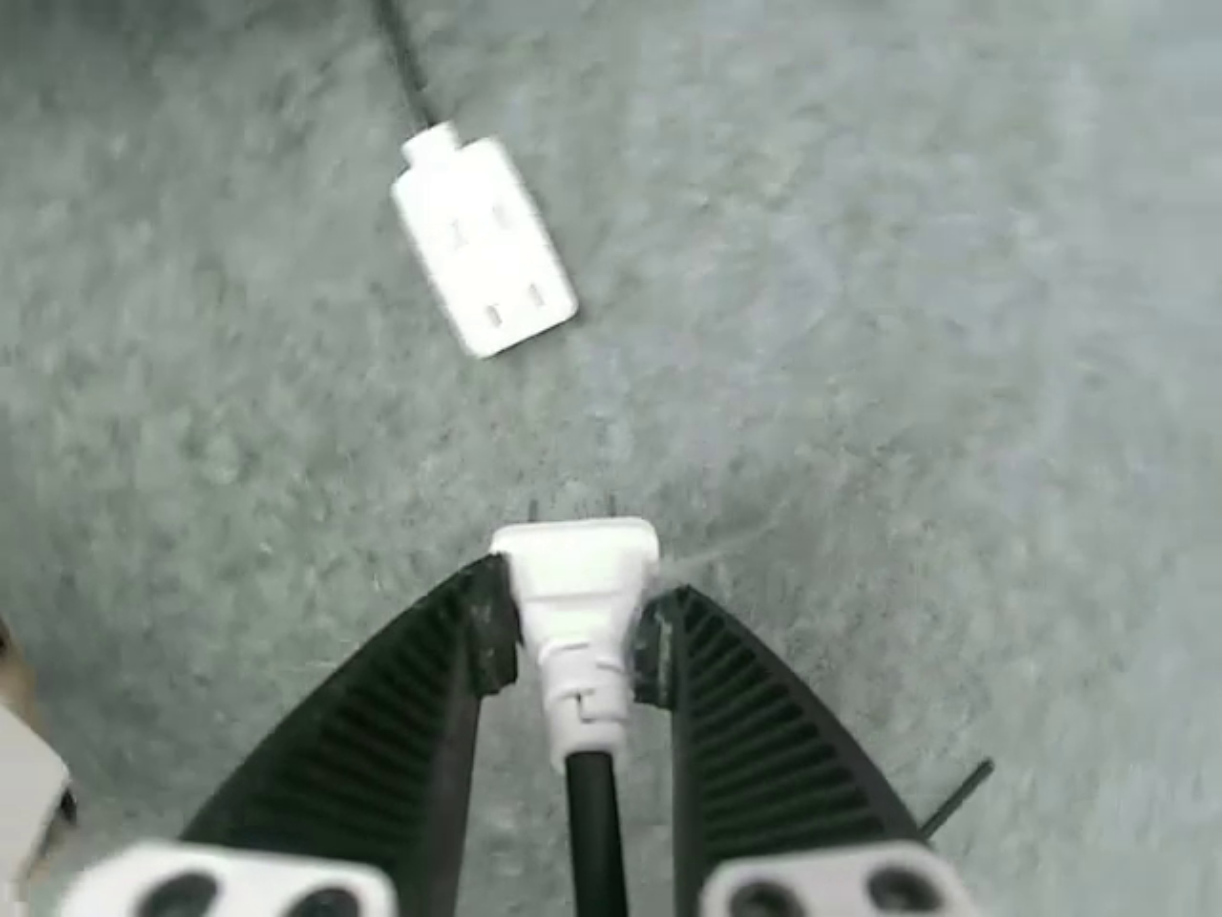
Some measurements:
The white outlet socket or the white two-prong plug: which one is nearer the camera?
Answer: the white two-prong plug
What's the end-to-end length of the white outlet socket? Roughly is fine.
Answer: 6 centimetres
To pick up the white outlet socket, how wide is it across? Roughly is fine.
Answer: 3 centimetres
